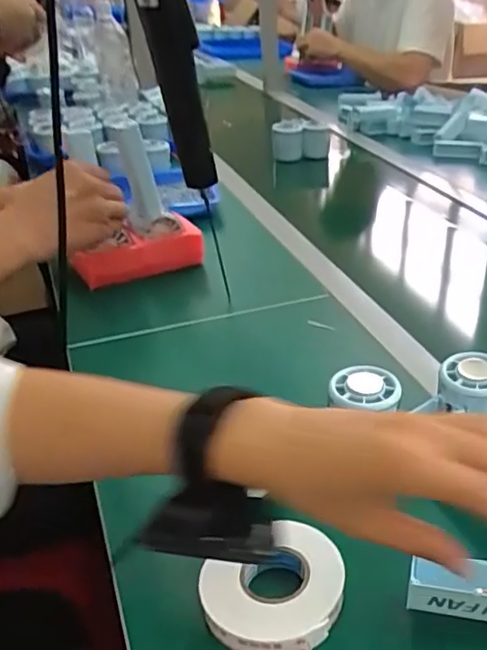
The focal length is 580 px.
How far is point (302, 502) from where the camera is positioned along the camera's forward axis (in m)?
0.26

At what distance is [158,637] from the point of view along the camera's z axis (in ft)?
1.24

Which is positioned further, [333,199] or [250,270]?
[333,199]

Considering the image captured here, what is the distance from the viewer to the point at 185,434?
292mm

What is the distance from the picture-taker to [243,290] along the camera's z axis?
878mm

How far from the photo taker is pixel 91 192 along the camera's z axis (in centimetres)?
66.6

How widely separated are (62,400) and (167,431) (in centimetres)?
8.3

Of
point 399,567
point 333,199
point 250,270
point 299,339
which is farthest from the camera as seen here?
point 333,199

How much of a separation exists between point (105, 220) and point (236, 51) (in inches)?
72.31

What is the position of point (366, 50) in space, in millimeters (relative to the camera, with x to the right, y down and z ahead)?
(367, -764, 1762)

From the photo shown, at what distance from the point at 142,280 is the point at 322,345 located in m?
0.26

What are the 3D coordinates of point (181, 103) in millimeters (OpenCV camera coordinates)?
(-50, -198, 594)

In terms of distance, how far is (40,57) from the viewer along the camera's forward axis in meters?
1.67

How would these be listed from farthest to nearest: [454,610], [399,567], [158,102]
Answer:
[158,102] > [399,567] > [454,610]

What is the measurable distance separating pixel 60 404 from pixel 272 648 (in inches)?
7.32

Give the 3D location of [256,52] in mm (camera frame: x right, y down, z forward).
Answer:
(70, -916, 2202)

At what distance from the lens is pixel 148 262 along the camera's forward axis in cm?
75.4

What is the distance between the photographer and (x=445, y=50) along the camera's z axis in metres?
1.67

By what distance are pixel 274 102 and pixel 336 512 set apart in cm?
159.9

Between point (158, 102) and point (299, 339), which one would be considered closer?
point (299, 339)

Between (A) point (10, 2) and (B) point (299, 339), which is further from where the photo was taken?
(A) point (10, 2)

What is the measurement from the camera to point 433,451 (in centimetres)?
22.5

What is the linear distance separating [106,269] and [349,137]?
808 millimetres
